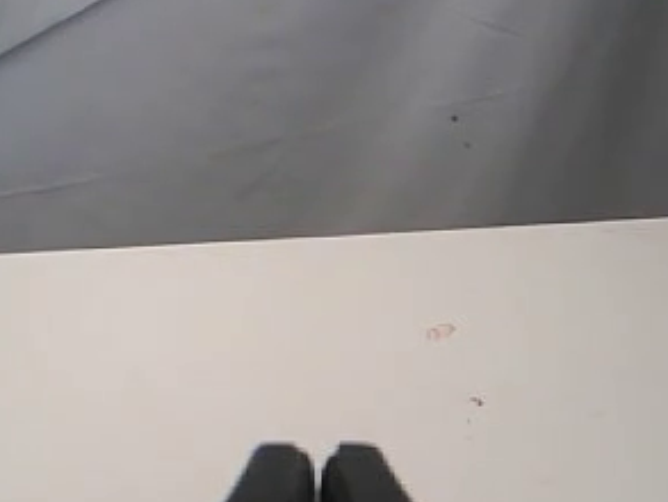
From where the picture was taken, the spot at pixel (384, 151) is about 1.24 metres away.
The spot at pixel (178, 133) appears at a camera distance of 1.22 metres.
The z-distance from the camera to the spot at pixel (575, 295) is 0.61 metres.
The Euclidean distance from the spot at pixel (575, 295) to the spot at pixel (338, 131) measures 0.64 metres.
